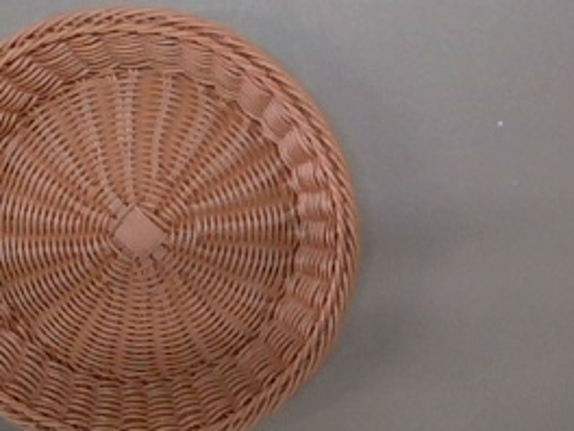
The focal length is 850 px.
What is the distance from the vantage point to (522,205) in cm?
60.0

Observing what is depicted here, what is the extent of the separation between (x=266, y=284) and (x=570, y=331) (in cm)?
22.6

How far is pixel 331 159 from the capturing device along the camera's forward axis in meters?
0.530

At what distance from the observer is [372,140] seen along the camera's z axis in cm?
58.7

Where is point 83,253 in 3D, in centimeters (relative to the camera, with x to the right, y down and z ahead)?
(-14.2, 2.7, 58.3)

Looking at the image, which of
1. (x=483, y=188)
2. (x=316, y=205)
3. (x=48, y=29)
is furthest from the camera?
(x=483, y=188)

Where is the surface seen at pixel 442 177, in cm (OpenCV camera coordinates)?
(10.8, -2.6, 59.3)

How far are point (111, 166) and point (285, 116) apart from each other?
0.126 meters

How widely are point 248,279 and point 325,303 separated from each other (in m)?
0.065

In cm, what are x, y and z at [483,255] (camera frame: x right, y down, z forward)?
(14.0, 2.9, 60.4)

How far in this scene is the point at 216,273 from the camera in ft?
1.930

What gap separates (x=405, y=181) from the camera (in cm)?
59.3

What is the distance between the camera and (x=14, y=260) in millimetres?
582

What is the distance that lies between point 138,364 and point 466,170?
26.8 centimetres

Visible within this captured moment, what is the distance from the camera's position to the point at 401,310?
60.9 centimetres

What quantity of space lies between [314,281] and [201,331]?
0.092 meters

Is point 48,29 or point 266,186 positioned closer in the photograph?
point 48,29

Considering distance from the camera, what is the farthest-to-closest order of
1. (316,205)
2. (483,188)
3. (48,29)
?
1. (483,188)
2. (316,205)
3. (48,29)

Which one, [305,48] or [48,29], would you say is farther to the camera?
[305,48]

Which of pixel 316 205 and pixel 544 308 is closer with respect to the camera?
pixel 316 205

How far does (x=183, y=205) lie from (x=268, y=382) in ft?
0.436

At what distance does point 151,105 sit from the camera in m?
0.566

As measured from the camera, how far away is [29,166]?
572 millimetres
